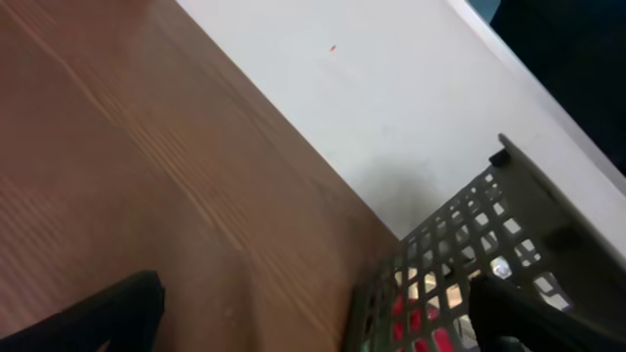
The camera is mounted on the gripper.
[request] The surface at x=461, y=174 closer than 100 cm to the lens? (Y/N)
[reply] Y
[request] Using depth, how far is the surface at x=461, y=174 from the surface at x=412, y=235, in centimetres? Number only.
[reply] 24
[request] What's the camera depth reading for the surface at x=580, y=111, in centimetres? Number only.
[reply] 59
